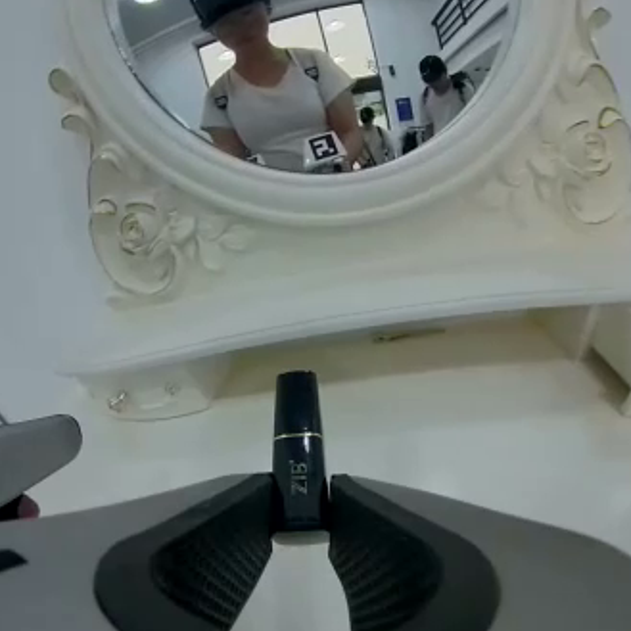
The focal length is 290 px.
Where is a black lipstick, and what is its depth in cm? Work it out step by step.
Location: (300, 432)
Edge pixels: (272, 454), (322, 449)
Apparent span = sqrt((322 - 272)^2 + (454 - 449)^2) = 50 px
Actual span: about 2.1 cm
Depth = focal length * actual span / apparent span = 290 * 2.1 / 50 = 12.2 cm
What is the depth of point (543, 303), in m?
0.186
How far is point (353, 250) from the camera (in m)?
0.302
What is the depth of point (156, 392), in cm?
27.9
